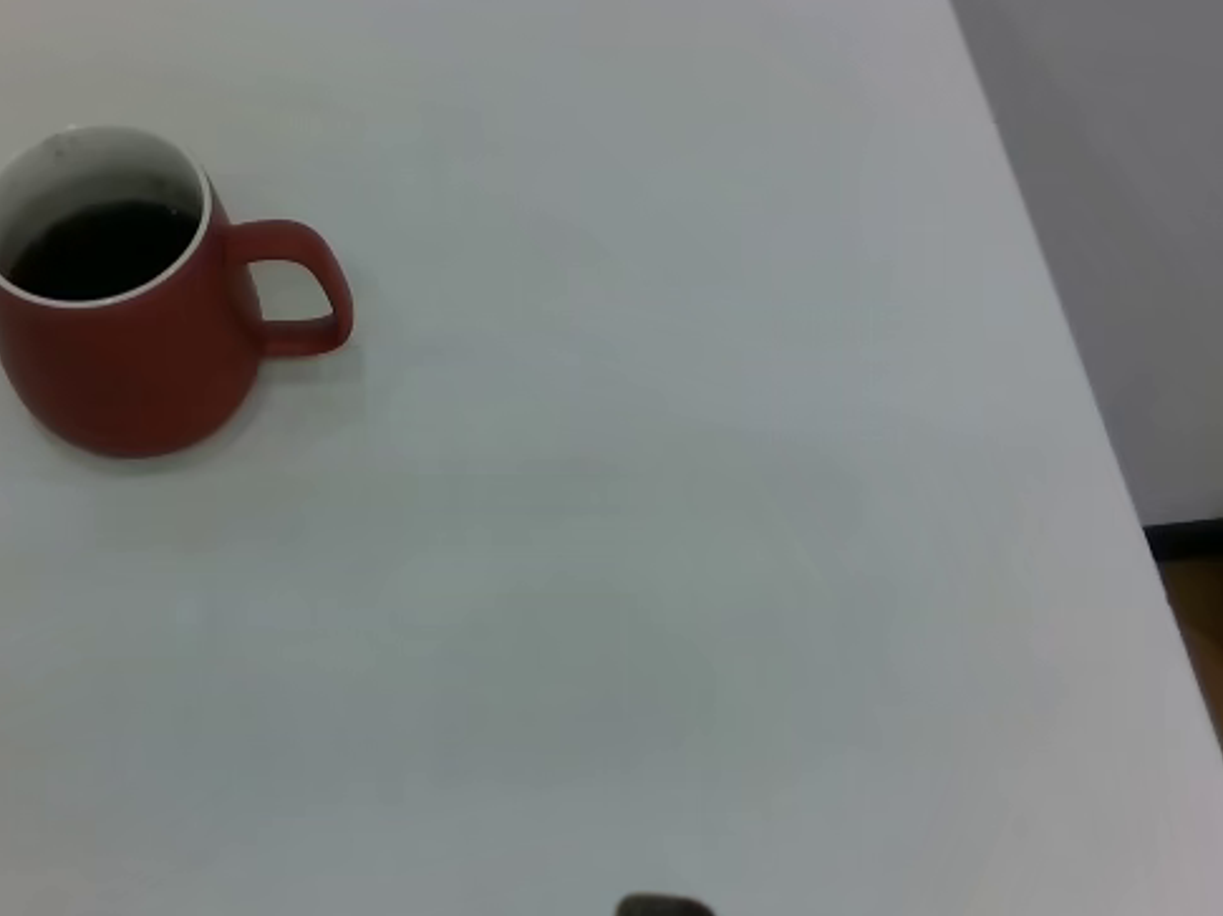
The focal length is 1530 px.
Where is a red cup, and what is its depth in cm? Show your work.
Position in the image: (142, 372)
Opposite edges: (50, 140), (233, 409)
Apparent span = √((233 − 50)² + (409 − 140)²) = 325 px
Real span ≈ 10.9 cm
Distance = focal length × real span ÷ apparent span = 1530 × 10.9 ÷ 325 = 51.3 cm
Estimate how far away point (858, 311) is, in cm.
58.0
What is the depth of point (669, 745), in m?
0.499
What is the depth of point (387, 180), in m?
0.617
